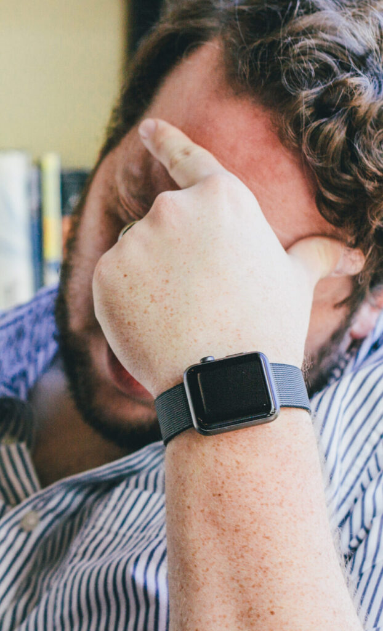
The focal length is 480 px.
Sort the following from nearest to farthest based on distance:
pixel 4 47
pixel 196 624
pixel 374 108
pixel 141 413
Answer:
pixel 196 624, pixel 374 108, pixel 141 413, pixel 4 47

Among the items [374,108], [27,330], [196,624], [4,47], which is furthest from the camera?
[4,47]

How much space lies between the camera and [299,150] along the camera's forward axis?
729mm

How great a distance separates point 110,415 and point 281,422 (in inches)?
20.5

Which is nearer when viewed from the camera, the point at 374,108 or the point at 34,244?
the point at 374,108

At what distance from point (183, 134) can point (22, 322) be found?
694 mm

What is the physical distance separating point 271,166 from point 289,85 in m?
0.14

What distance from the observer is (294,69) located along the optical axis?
75 cm

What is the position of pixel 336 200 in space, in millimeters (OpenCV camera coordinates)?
(218, -173, 721)

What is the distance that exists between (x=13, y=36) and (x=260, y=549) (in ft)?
7.21

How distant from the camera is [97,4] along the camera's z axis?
2.05m

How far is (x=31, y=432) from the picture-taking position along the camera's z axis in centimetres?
108

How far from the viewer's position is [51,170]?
203 cm

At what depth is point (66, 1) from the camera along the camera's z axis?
2.02 meters

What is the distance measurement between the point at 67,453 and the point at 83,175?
1.35m

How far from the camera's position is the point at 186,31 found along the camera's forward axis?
0.93m

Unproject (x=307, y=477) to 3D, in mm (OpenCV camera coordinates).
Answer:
(132, 183, 543)

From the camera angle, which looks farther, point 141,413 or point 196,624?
point 141,413

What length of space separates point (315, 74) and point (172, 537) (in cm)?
70

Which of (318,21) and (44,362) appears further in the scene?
(44,362)

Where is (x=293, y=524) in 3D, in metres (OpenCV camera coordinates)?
(0.11, 0.22, 0.51)

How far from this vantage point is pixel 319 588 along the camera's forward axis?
49 cm

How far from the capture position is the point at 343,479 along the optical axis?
804mm
